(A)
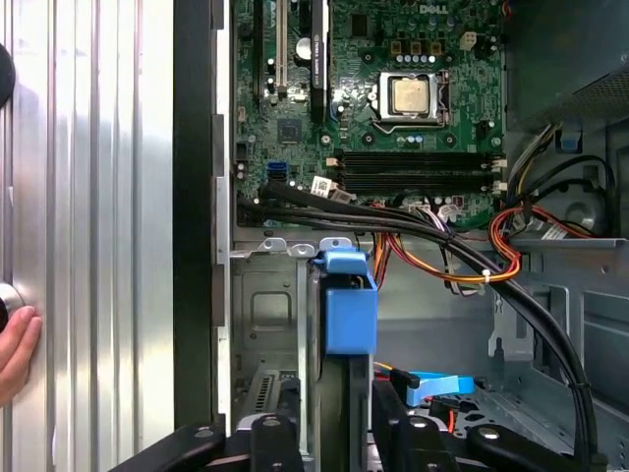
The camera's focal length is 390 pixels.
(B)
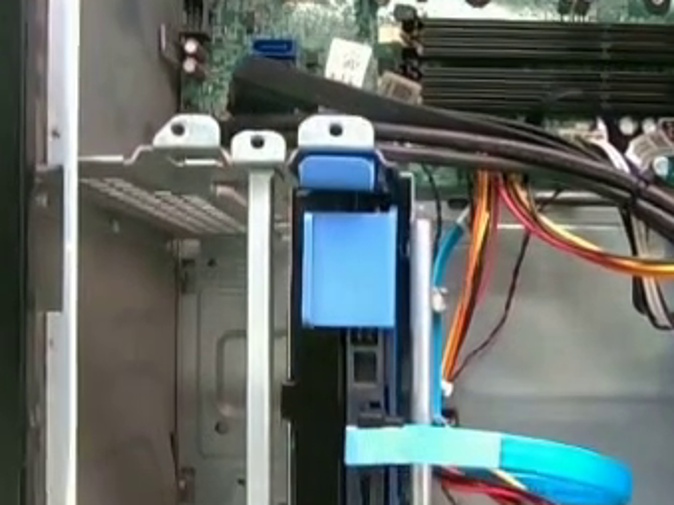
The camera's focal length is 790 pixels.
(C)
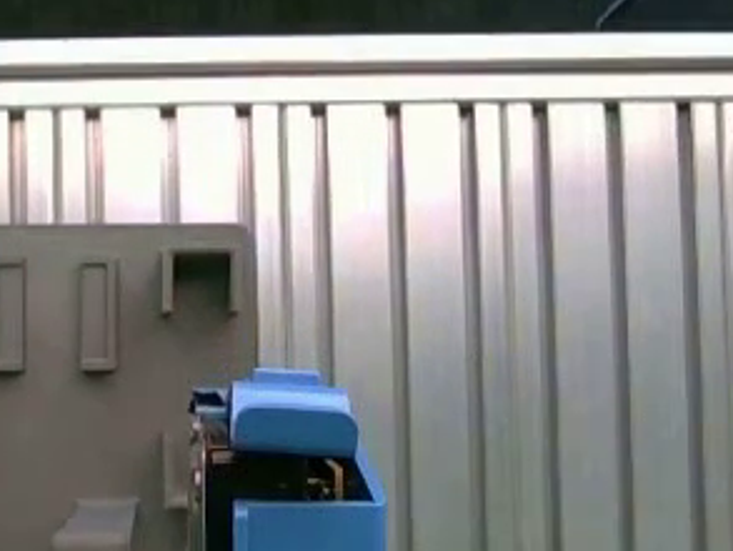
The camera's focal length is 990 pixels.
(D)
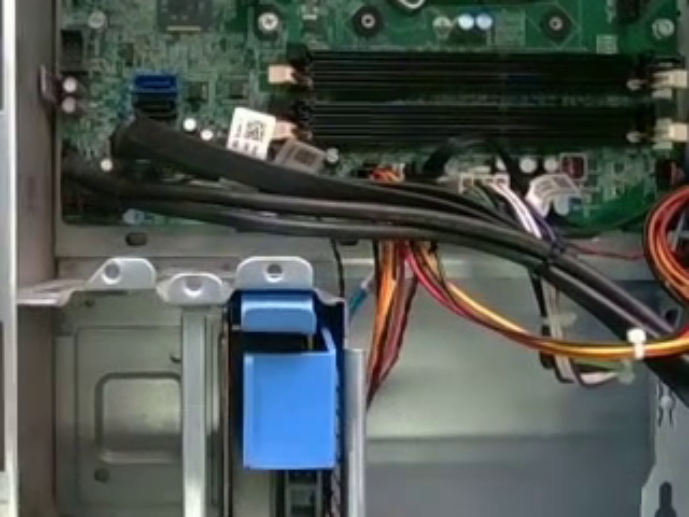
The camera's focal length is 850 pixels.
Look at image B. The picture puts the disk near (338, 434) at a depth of 0.18 m.
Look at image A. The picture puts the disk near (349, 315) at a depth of 0.13 m.
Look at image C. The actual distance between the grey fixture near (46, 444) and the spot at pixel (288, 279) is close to 0.15 m.
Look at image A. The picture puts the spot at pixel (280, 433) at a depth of 0.10 m.
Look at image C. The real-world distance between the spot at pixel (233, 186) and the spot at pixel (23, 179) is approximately 0.11 m.
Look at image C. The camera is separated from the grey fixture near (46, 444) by 0.48 m.
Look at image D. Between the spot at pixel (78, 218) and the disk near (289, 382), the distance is 0.16 m.
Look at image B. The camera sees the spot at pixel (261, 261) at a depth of 0.19 m.
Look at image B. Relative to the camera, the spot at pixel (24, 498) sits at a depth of 0.17 m.
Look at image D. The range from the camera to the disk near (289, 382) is 0.19 m.
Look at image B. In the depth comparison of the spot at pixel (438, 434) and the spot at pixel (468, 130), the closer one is the spot at pixel (438, 434).
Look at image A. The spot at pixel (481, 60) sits 0.36 m from the camera.
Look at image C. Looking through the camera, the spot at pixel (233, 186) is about 0.52 m away.
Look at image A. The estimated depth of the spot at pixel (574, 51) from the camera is 0.28 m.
